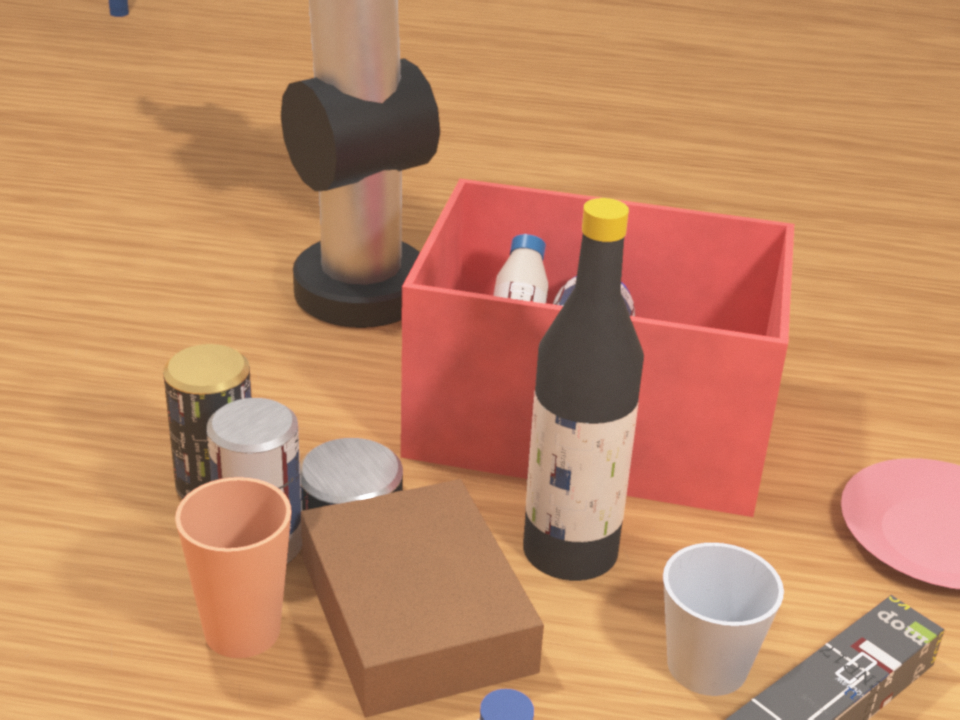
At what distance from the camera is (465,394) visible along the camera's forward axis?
1110mm

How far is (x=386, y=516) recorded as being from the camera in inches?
40.18

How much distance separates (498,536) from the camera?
1.081 meters

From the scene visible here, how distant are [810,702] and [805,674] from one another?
0.025 meters

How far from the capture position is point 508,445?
1.129 m

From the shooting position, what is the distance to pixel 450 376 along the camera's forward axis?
3.619ft

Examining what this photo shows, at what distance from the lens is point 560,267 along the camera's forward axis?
1.250m

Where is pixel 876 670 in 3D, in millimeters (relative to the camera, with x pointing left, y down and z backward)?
(-271, 212, -926)

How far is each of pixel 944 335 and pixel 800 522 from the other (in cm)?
36.1

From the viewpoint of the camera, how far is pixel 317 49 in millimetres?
1221

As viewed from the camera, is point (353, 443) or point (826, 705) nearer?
point (826, 705)

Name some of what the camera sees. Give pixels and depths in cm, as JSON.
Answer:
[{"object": "cup", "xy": [241, 574], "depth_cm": 90.6}, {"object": "box", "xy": [419, 596], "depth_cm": 95.1}]

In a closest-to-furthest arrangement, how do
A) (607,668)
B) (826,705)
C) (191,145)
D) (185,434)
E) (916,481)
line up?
(826,705) < (607,668) < (185,434) < (916,481) < (191,145)

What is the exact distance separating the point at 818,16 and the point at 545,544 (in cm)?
139.8

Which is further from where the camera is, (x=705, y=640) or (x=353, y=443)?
(x=353, y=443)

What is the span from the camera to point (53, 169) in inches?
62.52

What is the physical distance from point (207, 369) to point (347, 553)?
0.607 feet

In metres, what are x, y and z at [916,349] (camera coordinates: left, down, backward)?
(-0.431, -0.010, -1.339)
